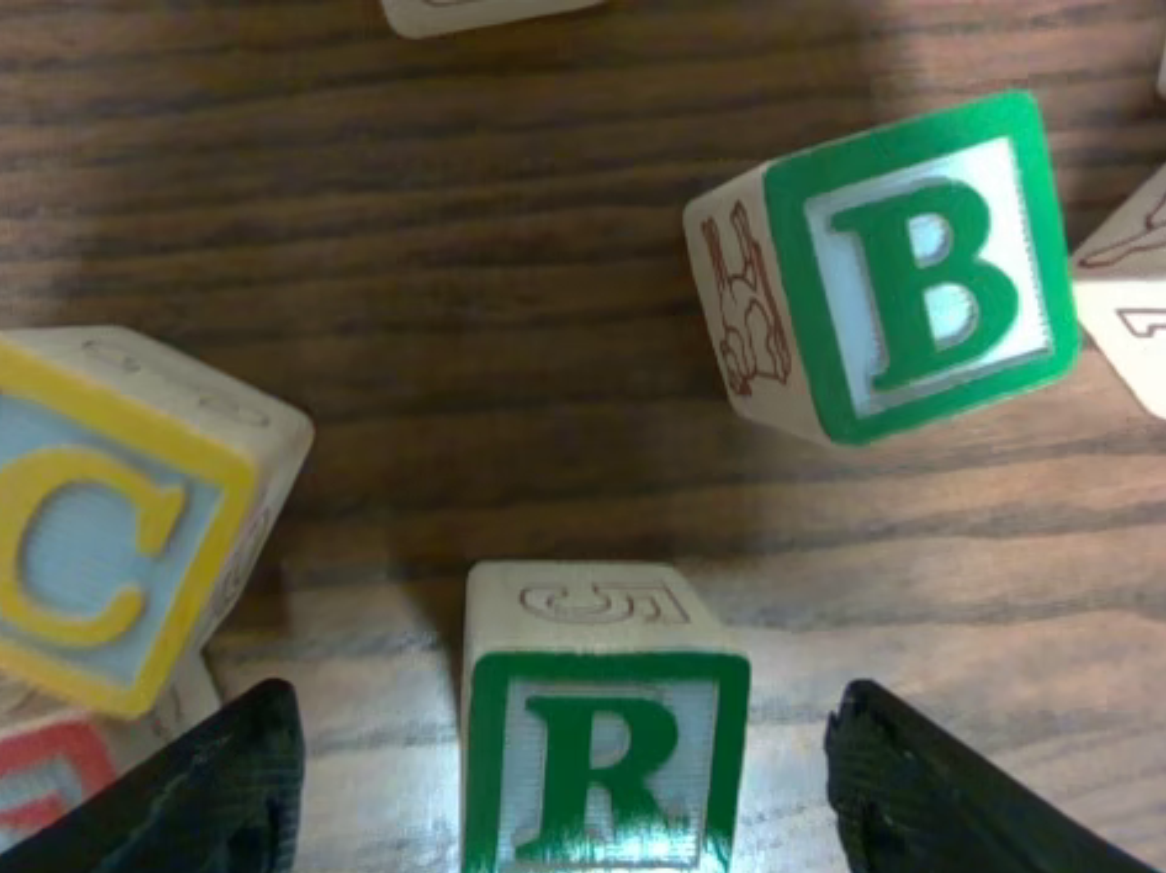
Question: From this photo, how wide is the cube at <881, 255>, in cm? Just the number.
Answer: 4.0

